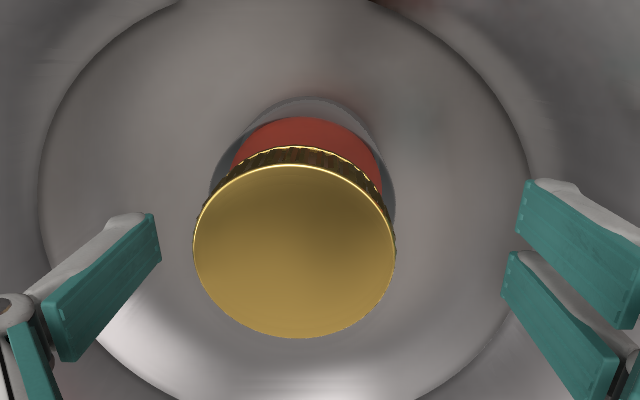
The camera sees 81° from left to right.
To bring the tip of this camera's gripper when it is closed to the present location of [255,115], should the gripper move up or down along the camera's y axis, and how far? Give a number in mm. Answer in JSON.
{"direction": "up", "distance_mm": 54}

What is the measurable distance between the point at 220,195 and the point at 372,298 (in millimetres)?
54

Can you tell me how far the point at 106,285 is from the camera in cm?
10.3

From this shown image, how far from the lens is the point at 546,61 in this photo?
0.116 m

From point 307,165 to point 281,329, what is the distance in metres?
0.055

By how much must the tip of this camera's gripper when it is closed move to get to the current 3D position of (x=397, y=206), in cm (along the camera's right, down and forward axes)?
(3.7, -1.0, 7.0)

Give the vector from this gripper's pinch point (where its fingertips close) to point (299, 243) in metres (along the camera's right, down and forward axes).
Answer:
(-0.010, -0.001, -0.023)

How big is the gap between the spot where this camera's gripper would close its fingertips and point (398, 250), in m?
0.091

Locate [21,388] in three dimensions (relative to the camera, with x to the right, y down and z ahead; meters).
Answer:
(-0.050, 0.032, 0.064)

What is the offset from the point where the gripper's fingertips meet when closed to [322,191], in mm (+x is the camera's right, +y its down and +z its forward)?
(-4, -15, -29)

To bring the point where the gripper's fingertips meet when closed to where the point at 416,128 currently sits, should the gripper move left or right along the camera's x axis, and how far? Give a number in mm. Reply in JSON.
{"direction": "right", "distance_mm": 43}

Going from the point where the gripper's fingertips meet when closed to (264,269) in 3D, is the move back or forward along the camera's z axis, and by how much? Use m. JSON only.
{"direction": "back", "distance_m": 0.019}

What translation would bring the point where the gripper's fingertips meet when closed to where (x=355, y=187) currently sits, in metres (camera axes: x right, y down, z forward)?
(0.005, -0.016, -0.030)

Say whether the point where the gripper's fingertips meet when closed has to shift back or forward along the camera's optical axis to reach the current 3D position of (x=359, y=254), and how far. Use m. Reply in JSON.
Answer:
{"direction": "back", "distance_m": 0.022}

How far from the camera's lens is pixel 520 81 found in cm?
14.4

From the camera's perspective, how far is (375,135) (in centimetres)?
18.5

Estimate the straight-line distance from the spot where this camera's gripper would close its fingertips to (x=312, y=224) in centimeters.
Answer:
2.7

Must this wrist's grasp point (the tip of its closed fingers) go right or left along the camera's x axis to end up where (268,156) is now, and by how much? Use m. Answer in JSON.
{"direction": "left", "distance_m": 0.018}

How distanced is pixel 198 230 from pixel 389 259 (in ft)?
0.180

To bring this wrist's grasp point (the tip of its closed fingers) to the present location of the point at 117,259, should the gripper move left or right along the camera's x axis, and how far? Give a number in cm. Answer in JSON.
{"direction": "left", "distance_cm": 6.1}
